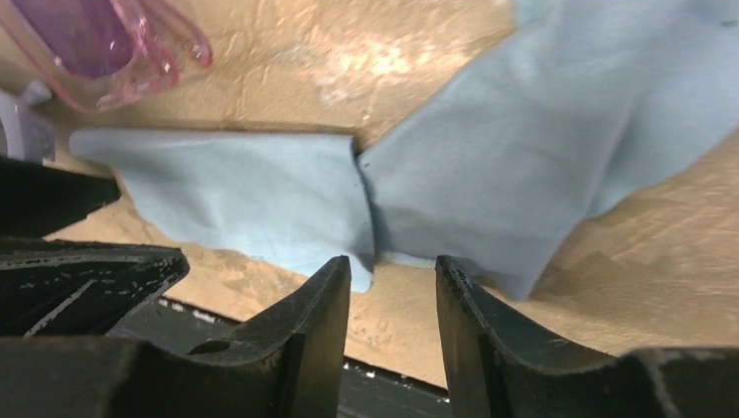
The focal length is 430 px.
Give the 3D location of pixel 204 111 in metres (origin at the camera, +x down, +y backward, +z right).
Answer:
(-0.036, -0.163, -0.061)

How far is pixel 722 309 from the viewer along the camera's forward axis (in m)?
0.109

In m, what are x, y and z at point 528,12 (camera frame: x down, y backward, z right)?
(-0.042, -0.090, 0.034)

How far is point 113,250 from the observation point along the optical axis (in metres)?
0.160

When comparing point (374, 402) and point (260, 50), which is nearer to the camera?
point (260, 50)

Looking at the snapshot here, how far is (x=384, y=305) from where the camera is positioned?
17.8 centimetres

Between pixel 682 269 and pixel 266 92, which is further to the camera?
pixel 266 92

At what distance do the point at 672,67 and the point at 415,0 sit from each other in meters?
0.057

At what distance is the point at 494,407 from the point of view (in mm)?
63

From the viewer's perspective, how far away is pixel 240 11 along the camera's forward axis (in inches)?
5.08

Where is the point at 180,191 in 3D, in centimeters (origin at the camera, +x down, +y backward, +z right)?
(-0.8, -19.7, -8.4)

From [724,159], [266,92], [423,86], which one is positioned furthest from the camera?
[266,92]

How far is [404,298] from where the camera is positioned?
17.0 centimetres

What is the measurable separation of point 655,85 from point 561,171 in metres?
0.028

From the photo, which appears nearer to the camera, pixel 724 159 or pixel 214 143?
pixel 724 159

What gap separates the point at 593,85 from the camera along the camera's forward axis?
0.086 meters

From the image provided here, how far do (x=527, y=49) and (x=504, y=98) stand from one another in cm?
1.4

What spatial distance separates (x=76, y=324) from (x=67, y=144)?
113 mm

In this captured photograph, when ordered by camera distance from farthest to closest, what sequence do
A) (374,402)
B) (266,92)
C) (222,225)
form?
(374,402), (222,225), (266,92)

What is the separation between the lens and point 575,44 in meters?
0.083

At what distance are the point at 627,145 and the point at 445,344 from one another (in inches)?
2.85

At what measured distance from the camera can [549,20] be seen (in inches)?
3.29

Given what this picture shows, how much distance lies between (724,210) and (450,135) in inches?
2.66
